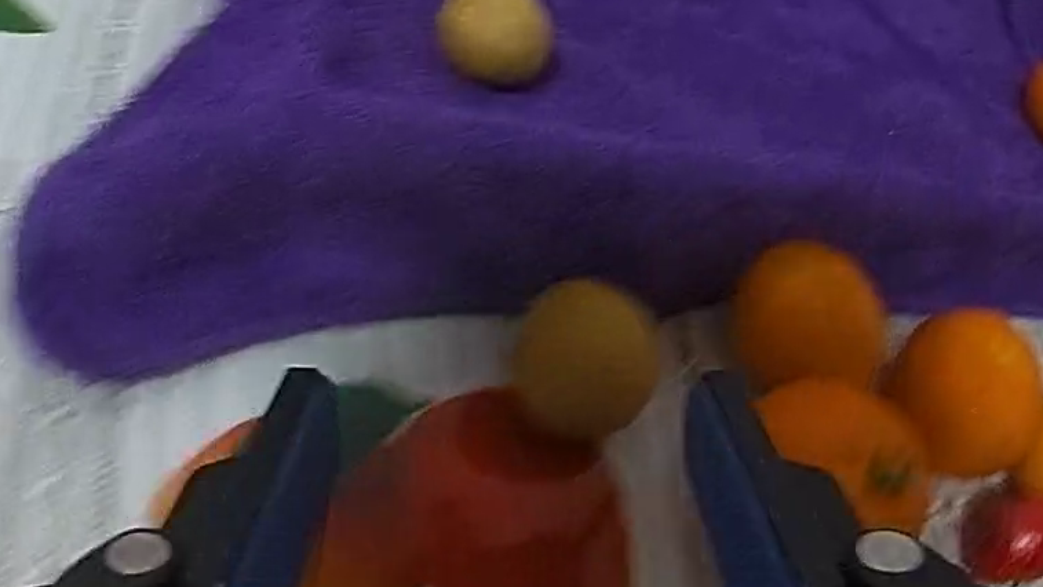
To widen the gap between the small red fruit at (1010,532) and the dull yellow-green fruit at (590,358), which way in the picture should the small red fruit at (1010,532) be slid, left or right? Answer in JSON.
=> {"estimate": "right"}
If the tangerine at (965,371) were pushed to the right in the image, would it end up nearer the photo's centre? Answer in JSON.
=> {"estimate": "no"}
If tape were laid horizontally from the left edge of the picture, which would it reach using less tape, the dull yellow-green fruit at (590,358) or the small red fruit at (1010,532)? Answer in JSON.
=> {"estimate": "the dull yellow-green fruit"}
